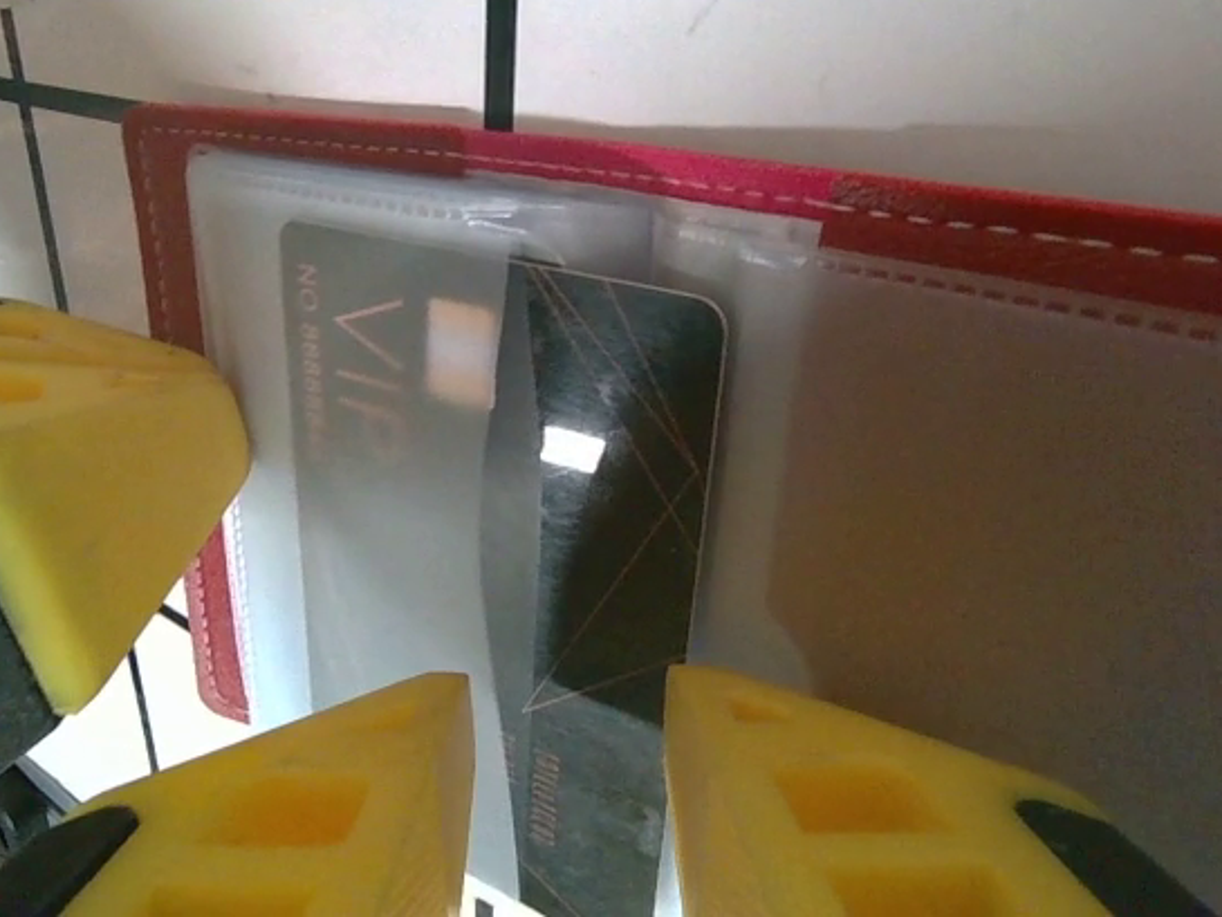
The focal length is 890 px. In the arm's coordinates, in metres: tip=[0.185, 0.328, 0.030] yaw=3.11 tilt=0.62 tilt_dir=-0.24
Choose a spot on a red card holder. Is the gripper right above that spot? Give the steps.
Red card holder: pixel (1189, 265)
Going straight down, the gripper lands at: (597, 686)
Offset right in the picture ~ 0.044 m
Offset up in the picture ~ 0.049 m
Picture right, in the arm's axes = (cos(yaw), sin(yaw)) = (cos(3.11), sin(3.11)) = (-1.000, 0.032)
Picture up, in the arm's axes = (-sin(yaw), cos(yaw)) = (-0.032, -1.000)
Move = offset right * picture right + offset up * picture up = 0.044 * (-1.000, 0.032) + 0.049 * (-0.032, -1.000) = (-0.046, -0.048) m
Goal = tip + move = (0.185, 0.328) + (-0.046, -0.048) = (0.139, 0.280) m
Distance to move = sqrt((-0.046)**2 + (-0.048)**2) = 0.066 m
Lined up (within 0.02 m)? 0.066 >= 0.02, so no
